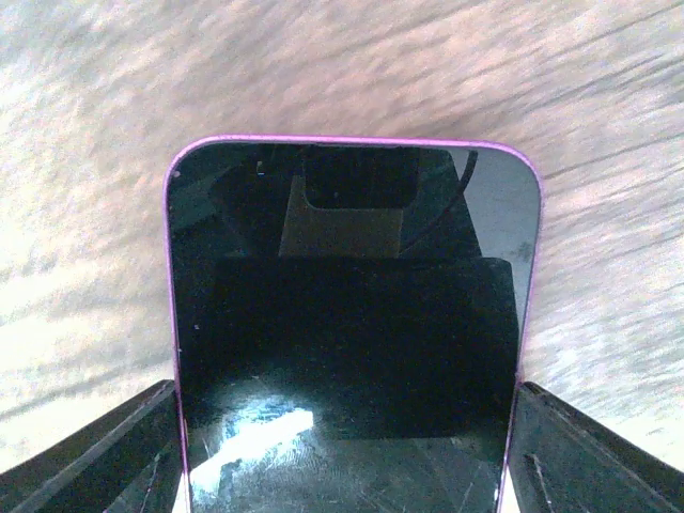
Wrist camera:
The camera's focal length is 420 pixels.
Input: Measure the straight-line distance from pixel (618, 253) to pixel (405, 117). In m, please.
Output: 0.053 meters
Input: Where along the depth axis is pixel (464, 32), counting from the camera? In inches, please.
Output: 3.2 inches
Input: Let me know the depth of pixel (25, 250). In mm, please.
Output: 102 millimeters
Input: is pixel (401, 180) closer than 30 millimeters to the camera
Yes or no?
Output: No
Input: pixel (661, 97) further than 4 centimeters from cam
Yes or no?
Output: Yes
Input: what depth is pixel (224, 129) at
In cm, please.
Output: 9.0 centimeters
